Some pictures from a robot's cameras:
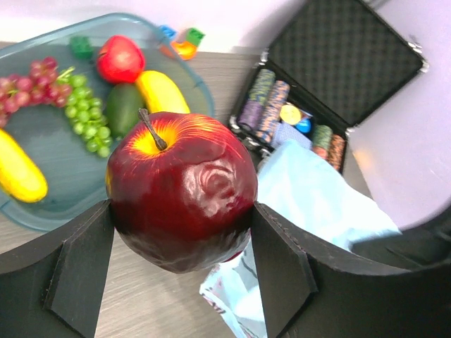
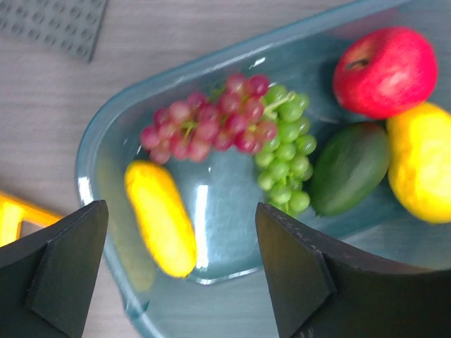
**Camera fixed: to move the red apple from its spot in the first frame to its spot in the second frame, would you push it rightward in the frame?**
Yes

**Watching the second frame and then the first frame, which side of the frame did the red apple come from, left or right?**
Right

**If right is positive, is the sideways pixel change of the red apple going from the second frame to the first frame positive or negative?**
Negative

